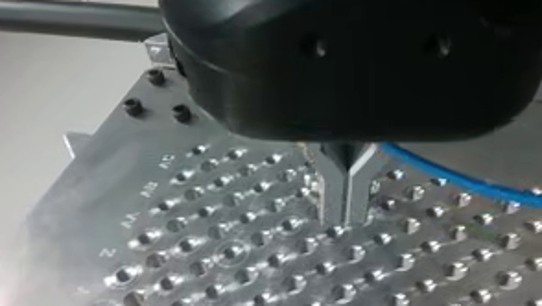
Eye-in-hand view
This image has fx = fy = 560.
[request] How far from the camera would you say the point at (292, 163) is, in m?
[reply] Around 0.275 meters.
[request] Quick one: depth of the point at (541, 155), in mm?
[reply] Roughly 259 millimeters.
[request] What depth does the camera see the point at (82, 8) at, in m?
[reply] Somewhere near 0.485 meters.
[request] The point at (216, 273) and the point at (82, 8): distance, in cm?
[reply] Around 33.6 centimeters.
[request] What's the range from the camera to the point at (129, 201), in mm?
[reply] About 267 millimeters from the camera.
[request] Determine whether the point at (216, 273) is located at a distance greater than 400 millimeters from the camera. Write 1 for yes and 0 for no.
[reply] 0
